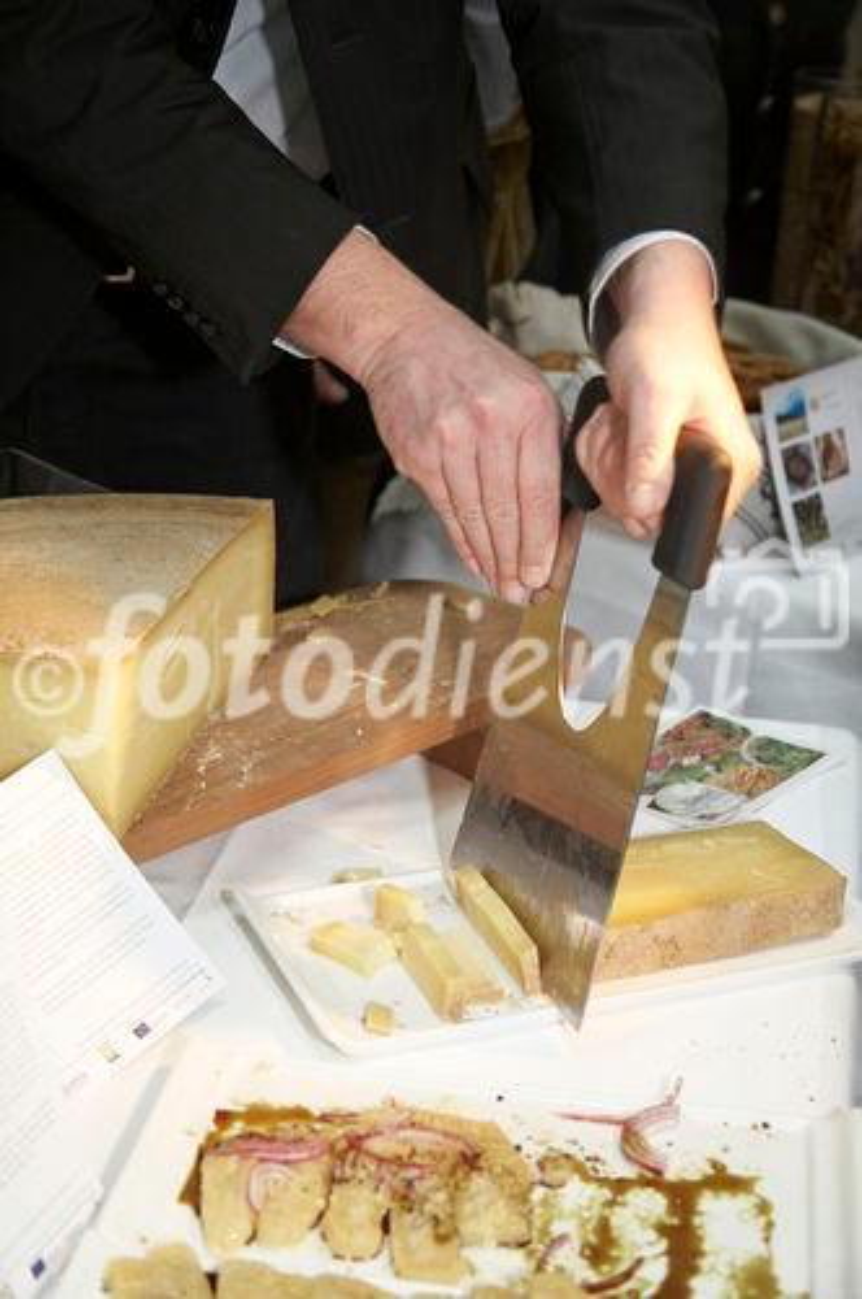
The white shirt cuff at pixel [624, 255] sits one hundred fifty-two centimetres from the camera.
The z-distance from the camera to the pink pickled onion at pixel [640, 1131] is one hundred twenty-five centimetres.
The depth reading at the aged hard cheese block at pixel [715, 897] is one hundred thirty-seven centimetres.
